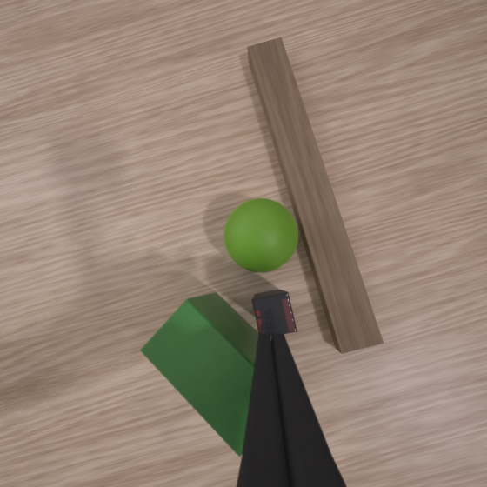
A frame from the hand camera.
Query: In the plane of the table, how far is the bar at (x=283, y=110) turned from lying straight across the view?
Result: 75°
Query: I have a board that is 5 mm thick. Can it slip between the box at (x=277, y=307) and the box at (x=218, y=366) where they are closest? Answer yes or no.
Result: yes
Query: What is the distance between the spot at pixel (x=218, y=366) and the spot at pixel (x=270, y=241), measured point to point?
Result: 82 mm
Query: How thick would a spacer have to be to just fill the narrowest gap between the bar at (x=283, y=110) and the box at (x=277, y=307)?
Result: 31 mm
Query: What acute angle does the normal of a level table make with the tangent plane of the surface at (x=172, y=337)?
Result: 90°
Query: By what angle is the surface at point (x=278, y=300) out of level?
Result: 1°
